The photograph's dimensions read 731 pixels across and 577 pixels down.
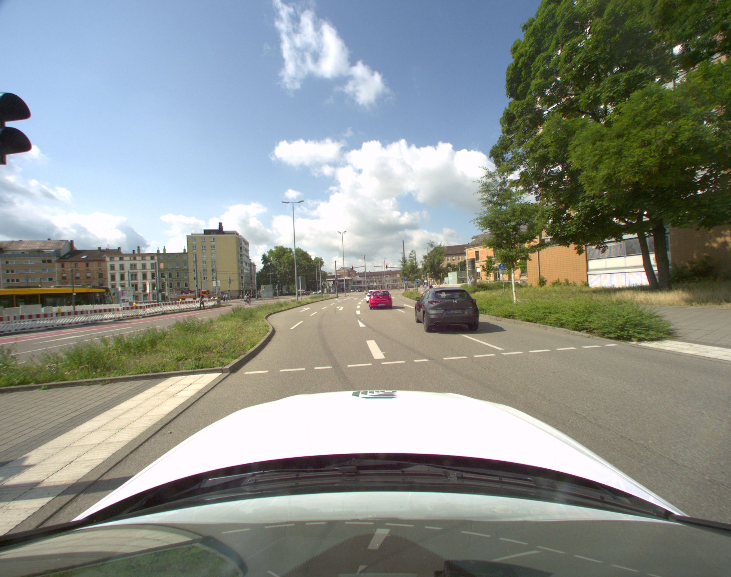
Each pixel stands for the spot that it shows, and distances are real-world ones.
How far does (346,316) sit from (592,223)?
15937 mm

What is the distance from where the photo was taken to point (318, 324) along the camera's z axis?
41.3 feet

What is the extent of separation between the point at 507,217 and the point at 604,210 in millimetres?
5278

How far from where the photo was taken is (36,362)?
5710mm

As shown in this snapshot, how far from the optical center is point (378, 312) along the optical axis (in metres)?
18.0

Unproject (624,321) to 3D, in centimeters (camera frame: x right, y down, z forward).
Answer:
(655, 88, 705)

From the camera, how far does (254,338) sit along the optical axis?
8.36m

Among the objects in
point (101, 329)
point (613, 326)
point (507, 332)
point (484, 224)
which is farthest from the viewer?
point (101, 329)

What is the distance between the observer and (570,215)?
17970 mm

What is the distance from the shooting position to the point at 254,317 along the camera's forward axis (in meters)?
15.6

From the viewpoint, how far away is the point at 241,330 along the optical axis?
10.6m

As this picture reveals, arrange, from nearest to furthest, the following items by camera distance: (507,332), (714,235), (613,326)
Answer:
(613,326), (507,332), (714,235)

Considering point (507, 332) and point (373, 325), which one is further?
point (373, 325)

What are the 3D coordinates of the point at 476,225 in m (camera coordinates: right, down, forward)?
(4.51, -2.58, 11.65)

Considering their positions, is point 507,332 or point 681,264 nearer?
point 507,332

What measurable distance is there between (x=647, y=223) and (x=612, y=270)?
48.1 feet

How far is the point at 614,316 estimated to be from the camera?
7.22m

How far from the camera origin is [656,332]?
7.01 m

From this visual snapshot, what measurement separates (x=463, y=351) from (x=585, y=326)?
4.41m

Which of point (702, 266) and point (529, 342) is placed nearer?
point (529, 342)

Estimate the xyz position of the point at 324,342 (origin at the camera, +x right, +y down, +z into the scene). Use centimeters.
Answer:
(-136, 162, 811)

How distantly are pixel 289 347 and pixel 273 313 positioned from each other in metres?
12.7

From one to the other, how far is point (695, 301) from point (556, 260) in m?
20.1
